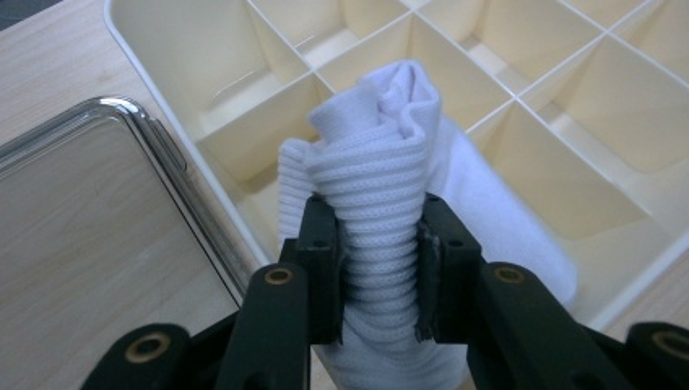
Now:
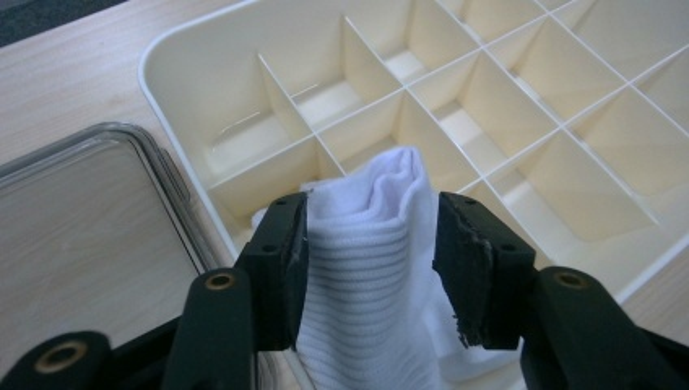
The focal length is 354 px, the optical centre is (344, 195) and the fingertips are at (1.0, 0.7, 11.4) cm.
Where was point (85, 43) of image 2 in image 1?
[70, 22]
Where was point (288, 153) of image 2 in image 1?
[285, 94]
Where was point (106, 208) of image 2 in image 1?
[100, 186]
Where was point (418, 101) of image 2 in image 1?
[430, 24]
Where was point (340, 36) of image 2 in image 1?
out of view
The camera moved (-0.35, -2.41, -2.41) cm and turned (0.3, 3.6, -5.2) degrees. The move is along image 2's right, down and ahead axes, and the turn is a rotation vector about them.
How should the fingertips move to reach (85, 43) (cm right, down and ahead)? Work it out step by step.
Same point in image 1: (70, 22)
Lens distortion: small
Without the rotation = (70, 22) rotated by (-0.3, -3.6, 5.2) degrees = (51, -11)
Disparity in y = -11 - 43 = -54 px
Pixels from centre = -11 - 195 = -206 px
Depth = (focal length * move down - pixels from centre * move ahead) / disparity = (354 * (-2.41) - (-206) * (-2.41)) / (-54) = (-853.14 - 496.46) / (-54) = -1349.6 / (-54) = 25.0 cm
Right of the camera ≈ -18.6 cm
Down from the camera ≈ -10.9 cm
Offset = (right, down, depth) - fingertips = (-18.6, -10.9, 25.0) - (1.0, 0.7, 11.4) = (-19.6, -11.6, 13.6) cm
Between the fingers? no
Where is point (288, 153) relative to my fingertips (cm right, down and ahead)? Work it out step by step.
Same point in image 1: (285, 94)
Lens distortion: small
Without the rotation = (285, 94) rotated by (-0.3, -3.6, 5.2) degrees = (271, 89)
Disparity in y = 89 - 153 = -64 px
Pixels from centre = 89 - 195 = -106 px
Depth = (focal length * move down - pixels from centre * move ahead) / disparity = (354 * (-2.41) - (-106) * (-2.41)) / (-64) = (-853.14 - 255.46) / (-64) = -1108.6 / (-64) = 17.3 cm
Right of the camera = (x - centre x) * depth / focal length = (288 - 344) * 17.3 / 354 = -2.7 cm
Down from the camera = (y - centre y) * depth / focal length = (153 - 195) * 17.3 / 354 = -2.1 cm
Offset = (right, down, depth) - fingertips = (-2.7, -2.1, 17.3) - (1.0, 0.7, 11.4) = (-3.7, -2.8, 5.9) cm
Between the fingers? no
